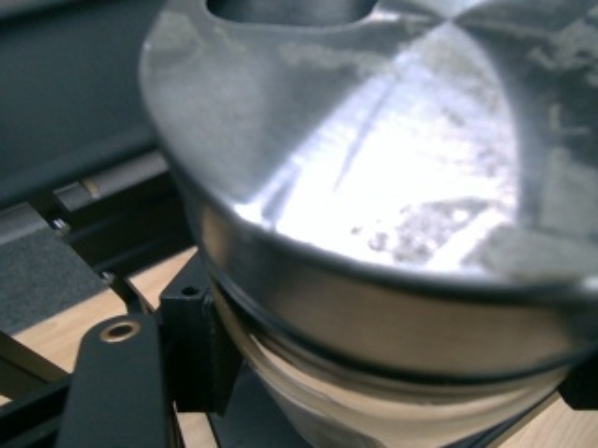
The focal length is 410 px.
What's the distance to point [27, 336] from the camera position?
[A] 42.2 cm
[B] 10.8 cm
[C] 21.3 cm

A

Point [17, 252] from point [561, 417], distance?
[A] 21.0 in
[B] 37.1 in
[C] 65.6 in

C

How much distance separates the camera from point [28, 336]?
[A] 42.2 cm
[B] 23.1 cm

A

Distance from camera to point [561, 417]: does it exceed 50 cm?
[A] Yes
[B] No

B

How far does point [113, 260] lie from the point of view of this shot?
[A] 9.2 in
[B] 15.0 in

A

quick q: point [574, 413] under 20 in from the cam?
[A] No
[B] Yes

B

